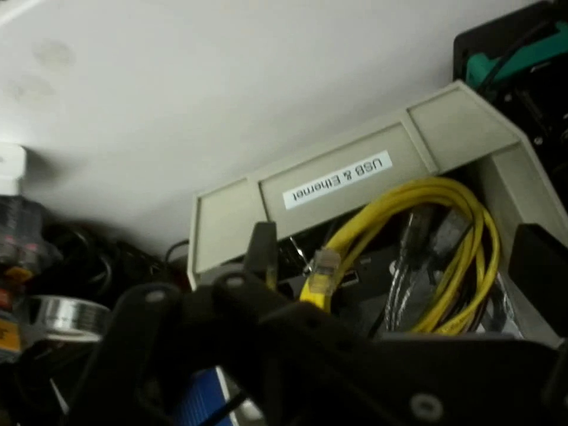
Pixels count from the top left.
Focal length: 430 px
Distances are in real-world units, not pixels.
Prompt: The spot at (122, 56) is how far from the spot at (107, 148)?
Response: Close to 73 millimetres.

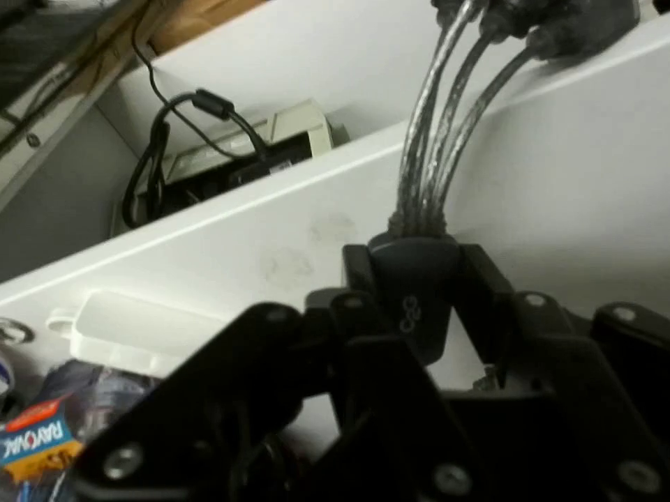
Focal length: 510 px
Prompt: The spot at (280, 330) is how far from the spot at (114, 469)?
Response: Close to 45 millimetres.

